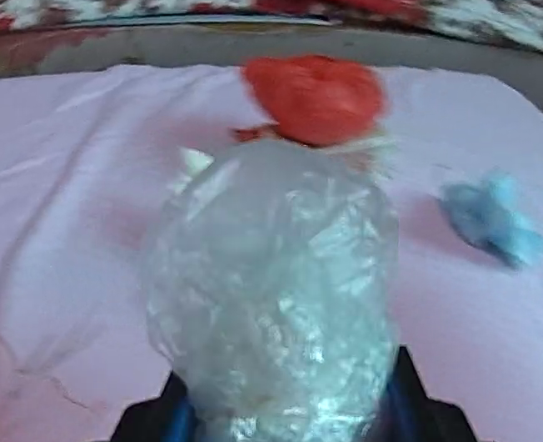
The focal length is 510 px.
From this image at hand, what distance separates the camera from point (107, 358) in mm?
223

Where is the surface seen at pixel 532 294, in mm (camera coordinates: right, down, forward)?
(156, 44, 274)

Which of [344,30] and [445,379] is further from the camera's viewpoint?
[344,30]

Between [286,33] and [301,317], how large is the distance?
20.31 inches

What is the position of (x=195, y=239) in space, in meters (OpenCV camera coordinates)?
(-0.015, 0.004, 0.097)

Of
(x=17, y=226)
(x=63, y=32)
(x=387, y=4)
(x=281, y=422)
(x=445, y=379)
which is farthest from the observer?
(x=387, y=4)

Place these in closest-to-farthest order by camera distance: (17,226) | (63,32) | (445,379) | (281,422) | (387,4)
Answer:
(281,422) < (445,379) < (17,226) < (63,32) < (387,4)

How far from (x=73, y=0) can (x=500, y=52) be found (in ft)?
1.76

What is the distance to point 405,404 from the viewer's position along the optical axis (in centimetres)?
9.1

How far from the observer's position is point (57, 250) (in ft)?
0.91

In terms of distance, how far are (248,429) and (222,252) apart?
0.03 metres

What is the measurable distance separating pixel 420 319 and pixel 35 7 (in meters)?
0.51

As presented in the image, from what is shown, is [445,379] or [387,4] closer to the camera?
[445,379]

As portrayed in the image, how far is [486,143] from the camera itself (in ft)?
1.38

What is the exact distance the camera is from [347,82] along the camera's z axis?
11.63 inches

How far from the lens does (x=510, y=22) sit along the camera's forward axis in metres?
0.60

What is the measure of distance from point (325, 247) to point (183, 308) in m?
0.03

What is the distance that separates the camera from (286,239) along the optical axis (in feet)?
0.31

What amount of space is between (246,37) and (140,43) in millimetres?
119

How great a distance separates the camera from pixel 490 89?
0.53 metres

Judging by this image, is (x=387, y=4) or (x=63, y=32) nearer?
(x=63, y=32)

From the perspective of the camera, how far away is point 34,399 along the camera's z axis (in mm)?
200

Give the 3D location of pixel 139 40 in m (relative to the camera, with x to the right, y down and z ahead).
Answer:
(-0.147, -0.200, 0.528)
